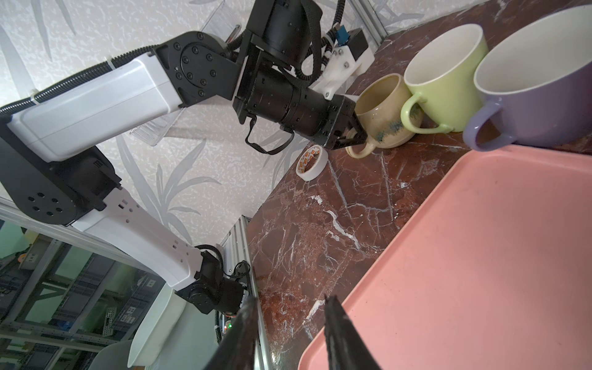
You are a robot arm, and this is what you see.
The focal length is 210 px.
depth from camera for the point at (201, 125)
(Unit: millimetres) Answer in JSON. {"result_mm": 629}
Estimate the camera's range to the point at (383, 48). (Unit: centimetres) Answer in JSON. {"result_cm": 59.6}
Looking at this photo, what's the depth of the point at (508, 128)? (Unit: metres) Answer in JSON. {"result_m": 0.221}
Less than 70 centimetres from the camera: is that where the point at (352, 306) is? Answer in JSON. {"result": true}
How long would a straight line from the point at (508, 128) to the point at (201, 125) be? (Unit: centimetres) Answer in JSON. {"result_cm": 65.1}
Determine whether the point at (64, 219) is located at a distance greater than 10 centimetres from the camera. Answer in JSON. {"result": true}
